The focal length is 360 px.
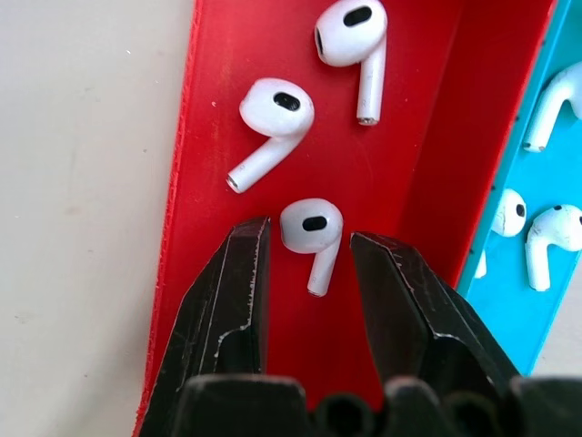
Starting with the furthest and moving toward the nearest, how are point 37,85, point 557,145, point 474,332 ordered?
point 557,145
point 37,85
point 474,332

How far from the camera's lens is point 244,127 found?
3.80 inches

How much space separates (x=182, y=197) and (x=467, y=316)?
7.5cm

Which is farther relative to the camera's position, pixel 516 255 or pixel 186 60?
pixel 516 255

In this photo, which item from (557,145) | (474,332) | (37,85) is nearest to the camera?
(474,332)

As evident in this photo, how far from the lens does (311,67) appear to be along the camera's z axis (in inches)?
3.75

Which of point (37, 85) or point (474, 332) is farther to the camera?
point (37, 85)

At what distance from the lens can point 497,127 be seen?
8.3cm

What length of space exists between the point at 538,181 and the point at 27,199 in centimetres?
15.7

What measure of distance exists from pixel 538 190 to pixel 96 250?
142 millimetres

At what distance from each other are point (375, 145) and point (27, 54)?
9.3 cm

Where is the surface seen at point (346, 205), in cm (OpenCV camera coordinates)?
(1.9, -0.4, 10.8)

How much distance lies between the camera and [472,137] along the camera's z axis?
90mm

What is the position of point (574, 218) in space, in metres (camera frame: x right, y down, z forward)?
(0.095, 0.001, 0.115)

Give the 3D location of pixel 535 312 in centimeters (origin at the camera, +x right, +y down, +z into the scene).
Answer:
(9.5, 3.6, 13.4)

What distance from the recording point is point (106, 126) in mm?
94

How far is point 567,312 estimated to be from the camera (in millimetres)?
138

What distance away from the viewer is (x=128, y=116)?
9.4 cm

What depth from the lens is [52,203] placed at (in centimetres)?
9.7

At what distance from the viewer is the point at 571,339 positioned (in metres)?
0.14

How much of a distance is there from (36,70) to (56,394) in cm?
9.6

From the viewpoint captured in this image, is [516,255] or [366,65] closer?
[366,65]
